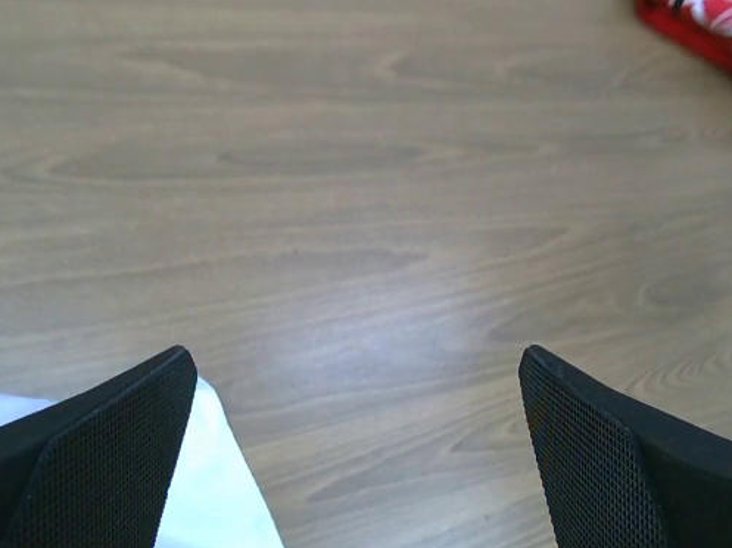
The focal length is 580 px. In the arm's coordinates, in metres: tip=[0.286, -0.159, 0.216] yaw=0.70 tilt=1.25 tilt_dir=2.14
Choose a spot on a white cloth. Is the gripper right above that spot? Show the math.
White cloth: at (218, 535)
Where the gripper would land: (233, 433)
Gap right in the picture ≈ -0.003 m
Gap up in the picture ≈ -0.053 m
Picture right, in the arm's axes = (cos(yaw), sin(yaw)) = (cos(0.70), sin(0.70)) = (0.765, 0.644)
Picture up, in the arm's axes = (-sin(yaw), cos(yaw)) = (-0.644, 0.765)
Move = gap right × picture right + gap up × picture up = -0.003 × (0.765, 0.644) + (-0.053) × (-0.644, 0.765) = (0.032, -0.042) m
New position = tip + move = (0.286, -0.159) + (0.032, -0.042) = (0.318, -0.201) m
Length of the move = √(0.032² + (-0.042)²) = 0.053 m
Lined up (within 0.02 m)? 0.053 ≥ 0.02, so no
